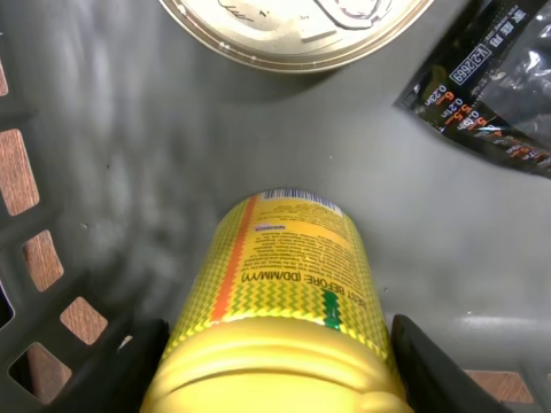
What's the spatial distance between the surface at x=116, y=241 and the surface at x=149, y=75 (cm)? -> about 6.6 cm
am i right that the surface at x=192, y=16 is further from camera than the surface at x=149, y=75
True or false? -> false
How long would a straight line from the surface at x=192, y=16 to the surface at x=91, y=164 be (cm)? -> about 7.5 cm
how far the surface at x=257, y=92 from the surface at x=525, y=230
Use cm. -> about 10.8 cm
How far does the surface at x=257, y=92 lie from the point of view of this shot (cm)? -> about 12.3 cm
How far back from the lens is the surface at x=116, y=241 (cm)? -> about 14.9 cm
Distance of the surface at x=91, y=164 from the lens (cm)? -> about 13.6 cm
